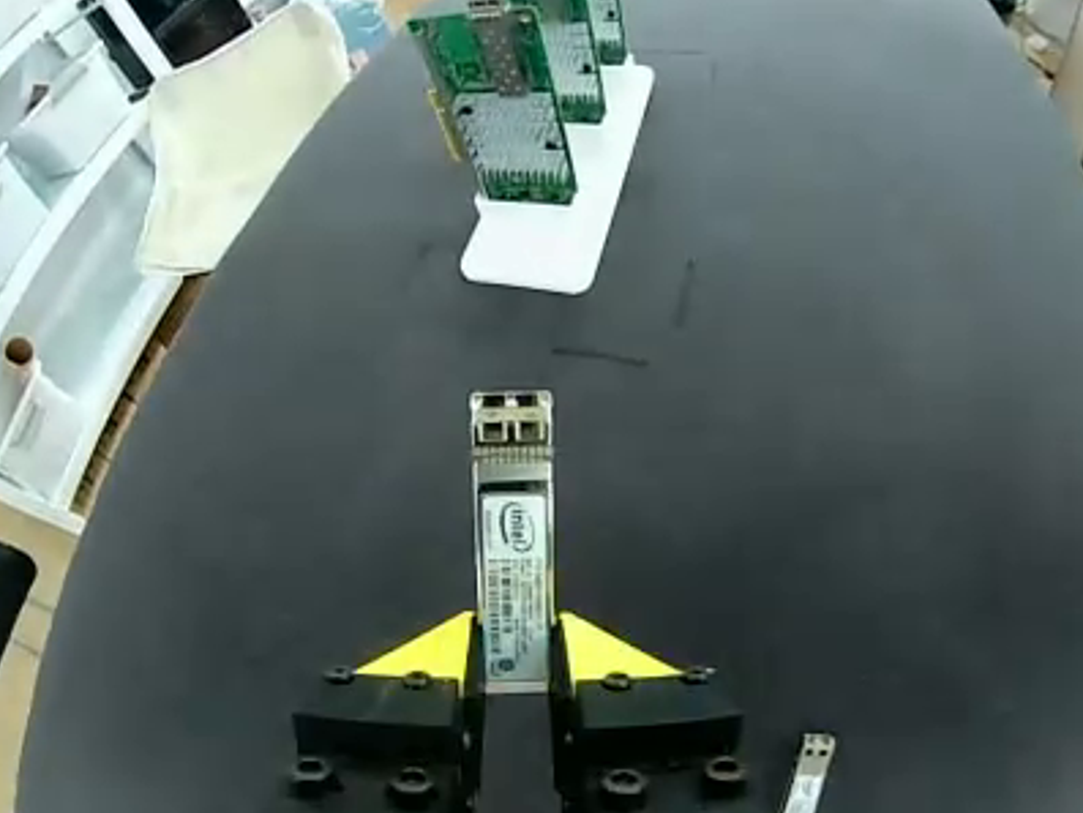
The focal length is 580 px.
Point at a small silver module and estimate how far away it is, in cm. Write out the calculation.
Location: (508, 418)
Edge pixels: (475, 542), (551, 541)
Size in the image = sqrt((551 - 475)^2 + (542 - 541)^2) = 76 px
Actual size ≈ 1.4 cm
Depth = focal length * actual size / size in the image = 580 * 1.4 / 76 = 10.7 cm
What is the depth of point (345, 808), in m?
0.059
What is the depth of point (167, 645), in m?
0.265
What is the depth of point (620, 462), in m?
0.263
